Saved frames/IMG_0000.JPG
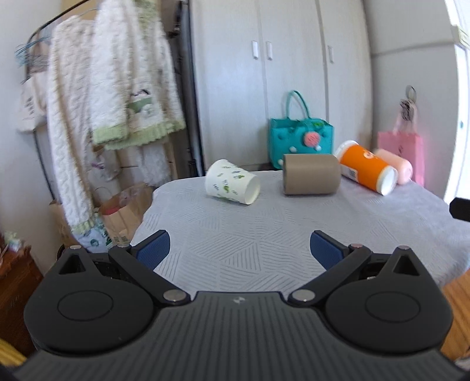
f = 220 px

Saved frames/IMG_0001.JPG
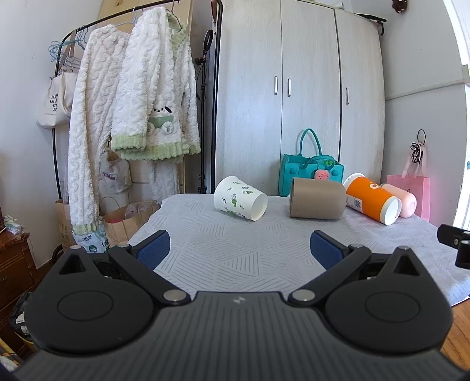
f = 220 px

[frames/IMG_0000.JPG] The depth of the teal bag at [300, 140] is 36.2 in.
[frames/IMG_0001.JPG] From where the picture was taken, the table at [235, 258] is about 10.3 in away.
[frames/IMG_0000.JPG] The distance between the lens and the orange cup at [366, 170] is 15.1 in.
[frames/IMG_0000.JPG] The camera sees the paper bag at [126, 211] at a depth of 35.4 in.
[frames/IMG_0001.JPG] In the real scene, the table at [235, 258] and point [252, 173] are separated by 34.4 in, point to point.
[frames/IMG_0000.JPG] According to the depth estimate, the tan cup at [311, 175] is 14.4 in from the camera.
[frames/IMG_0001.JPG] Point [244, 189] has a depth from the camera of 15.2 in.
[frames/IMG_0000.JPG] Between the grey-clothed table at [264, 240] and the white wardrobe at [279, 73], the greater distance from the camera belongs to the white wardrobe.
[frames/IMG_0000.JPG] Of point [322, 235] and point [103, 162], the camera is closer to point [322, 235].
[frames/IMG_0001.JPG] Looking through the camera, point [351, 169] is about 45.5 in away.
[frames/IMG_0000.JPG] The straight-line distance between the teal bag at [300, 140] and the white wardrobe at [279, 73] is 14.8 in.
